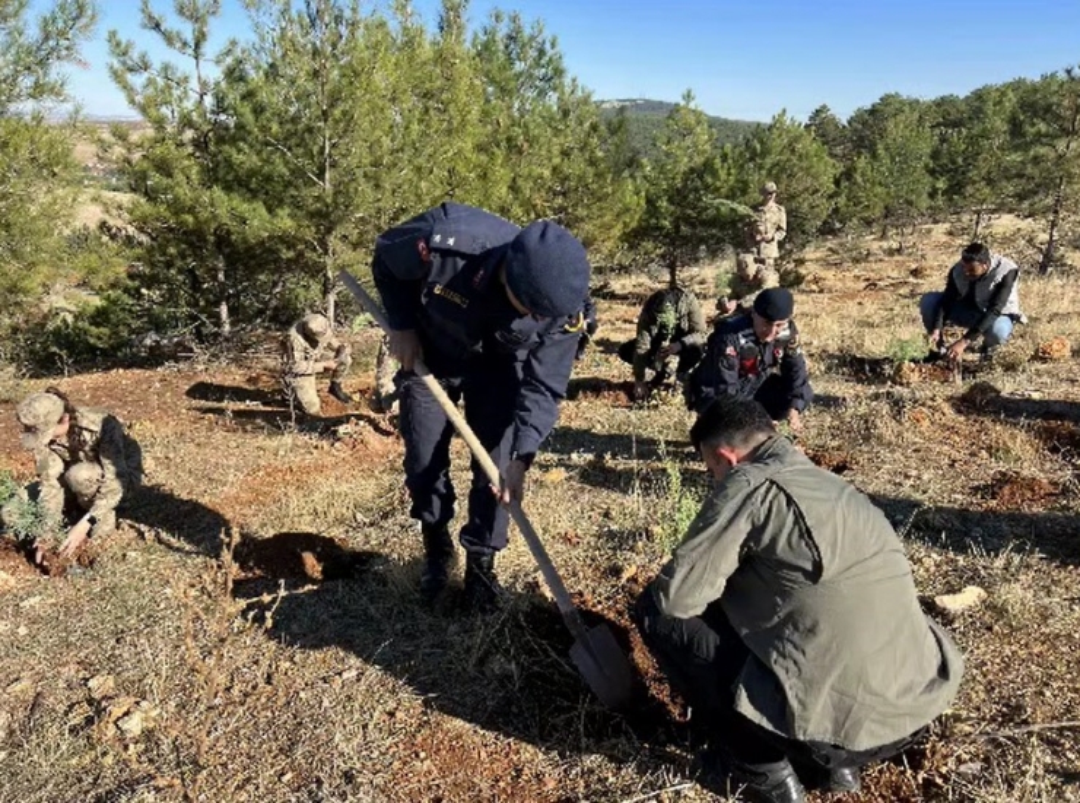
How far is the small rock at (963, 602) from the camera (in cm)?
302.3
